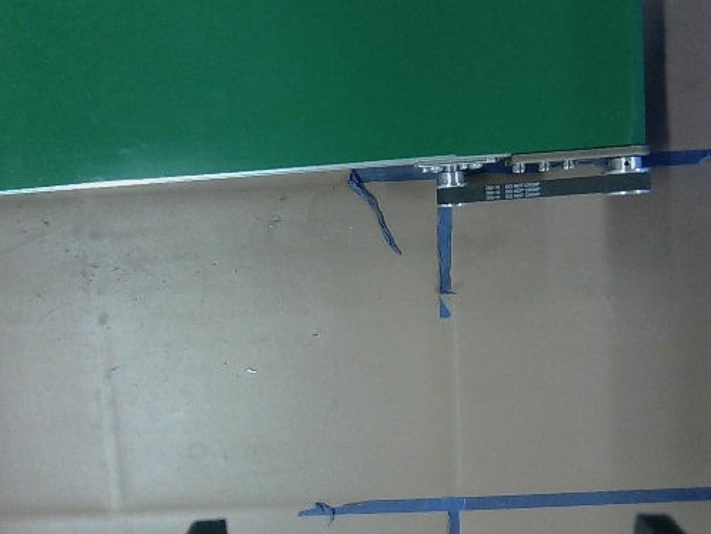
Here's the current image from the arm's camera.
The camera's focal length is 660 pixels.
What is the depth value of pixel x=177, y=220? I need it in centimetres. A rough figure will do.
=> about 47cm
Answer this for the image: pixel x=461, y=271 closer to the camera than pixel x=234, y=114? True or false?
=> false
How much distance separates the camera from pixel x=79, y=40? I need it in centimetres. A rough figure will do.
=> about 39cm
